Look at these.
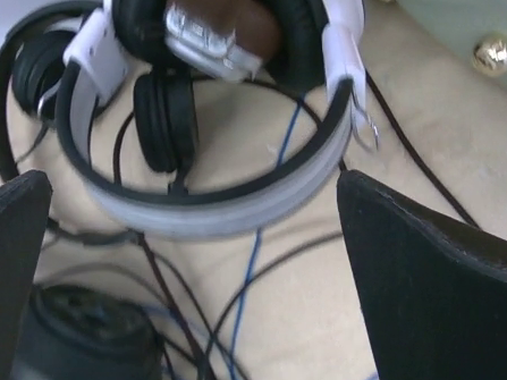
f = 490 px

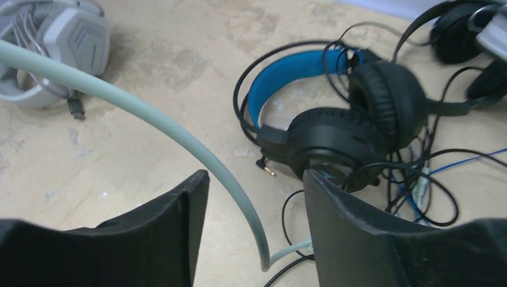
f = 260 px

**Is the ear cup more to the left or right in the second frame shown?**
right

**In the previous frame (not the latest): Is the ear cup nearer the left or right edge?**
left

